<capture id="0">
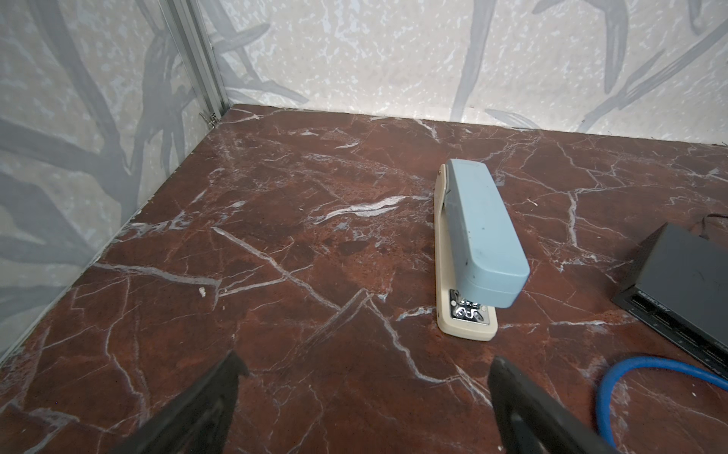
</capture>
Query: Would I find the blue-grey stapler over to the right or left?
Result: right
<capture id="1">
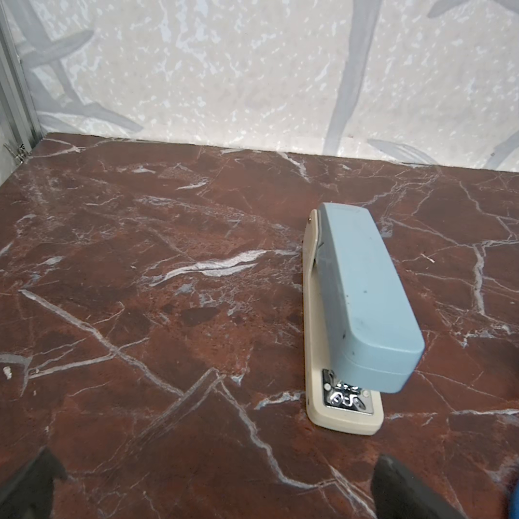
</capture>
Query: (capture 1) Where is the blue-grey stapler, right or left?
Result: right
